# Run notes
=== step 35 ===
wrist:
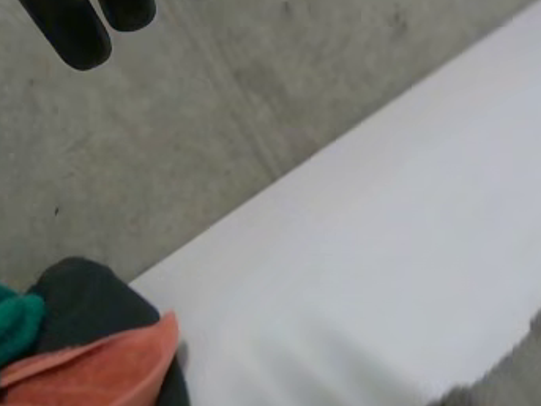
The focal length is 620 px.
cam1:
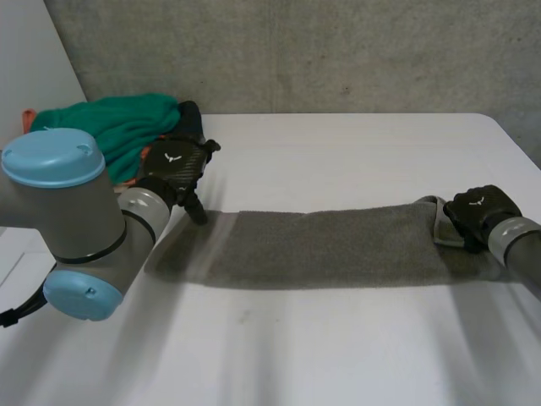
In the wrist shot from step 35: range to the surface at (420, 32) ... 0.72m
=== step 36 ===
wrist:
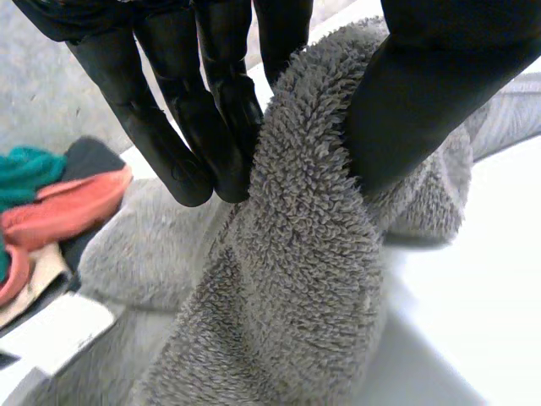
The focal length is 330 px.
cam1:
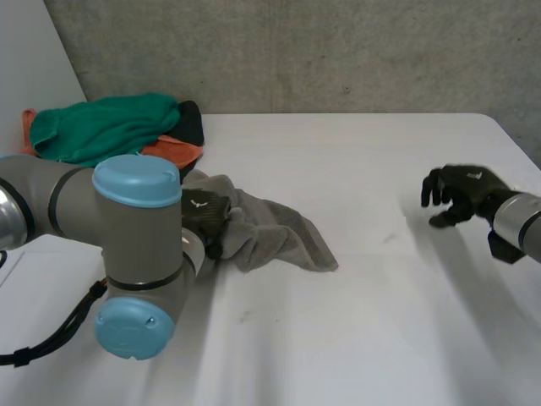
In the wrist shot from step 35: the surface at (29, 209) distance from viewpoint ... 0.61m
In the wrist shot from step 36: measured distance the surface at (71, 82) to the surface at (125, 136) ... 0.12m
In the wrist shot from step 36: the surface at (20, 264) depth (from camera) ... 0.29m
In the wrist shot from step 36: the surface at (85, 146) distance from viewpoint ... 0.50m
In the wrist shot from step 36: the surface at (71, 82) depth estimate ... 0.56m
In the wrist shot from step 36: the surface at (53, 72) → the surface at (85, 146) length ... 0.16m
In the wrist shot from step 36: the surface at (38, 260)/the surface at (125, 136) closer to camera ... the surface at (38, 260)
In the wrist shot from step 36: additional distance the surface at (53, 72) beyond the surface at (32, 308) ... 0.26m
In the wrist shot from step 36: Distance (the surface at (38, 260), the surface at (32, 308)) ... 0.05m
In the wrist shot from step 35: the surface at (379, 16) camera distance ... 0.70m
